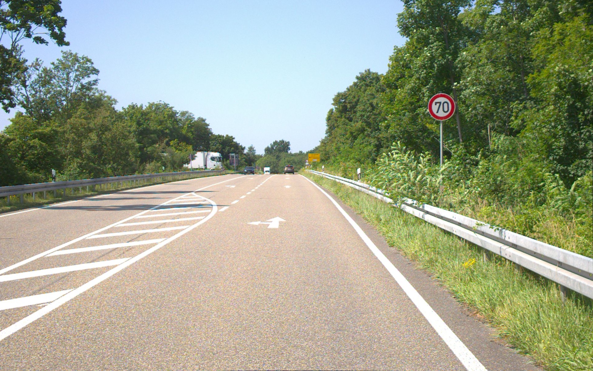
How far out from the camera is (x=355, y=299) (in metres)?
11.8

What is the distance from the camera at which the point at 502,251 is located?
1223 cm

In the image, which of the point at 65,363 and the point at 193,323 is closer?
the point at 65,363

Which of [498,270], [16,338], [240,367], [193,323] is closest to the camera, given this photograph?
[240,367]

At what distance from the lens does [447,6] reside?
1635 inches

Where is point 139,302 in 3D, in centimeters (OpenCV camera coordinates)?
(-169, 131, 1150)

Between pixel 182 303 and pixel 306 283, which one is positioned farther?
pixel 306 283

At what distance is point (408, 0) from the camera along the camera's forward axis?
137 ft

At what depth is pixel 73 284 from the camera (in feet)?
43.3

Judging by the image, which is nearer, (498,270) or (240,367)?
(240,367)

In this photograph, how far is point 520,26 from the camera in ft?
137

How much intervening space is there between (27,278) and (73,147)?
5905 centimetres

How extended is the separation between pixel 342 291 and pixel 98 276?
140 inches

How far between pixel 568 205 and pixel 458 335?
10.8 metres

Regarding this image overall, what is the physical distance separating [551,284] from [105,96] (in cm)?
6884

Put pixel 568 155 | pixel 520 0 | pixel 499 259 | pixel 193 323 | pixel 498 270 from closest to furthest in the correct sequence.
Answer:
pixel 193 323 < pixel 498 270 < pixel 499 259 < pixel 568 155 < pixel 520 0

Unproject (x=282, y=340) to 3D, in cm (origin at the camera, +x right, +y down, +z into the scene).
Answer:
(-10, 137, 917)

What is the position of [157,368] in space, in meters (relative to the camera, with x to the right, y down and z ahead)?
(-1.02, 1.37, 7.86)

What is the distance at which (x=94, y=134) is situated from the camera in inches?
2824

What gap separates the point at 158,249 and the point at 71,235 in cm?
444

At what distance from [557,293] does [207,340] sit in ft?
10.9

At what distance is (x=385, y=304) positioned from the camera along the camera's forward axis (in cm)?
1146

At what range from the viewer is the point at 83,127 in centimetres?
7129
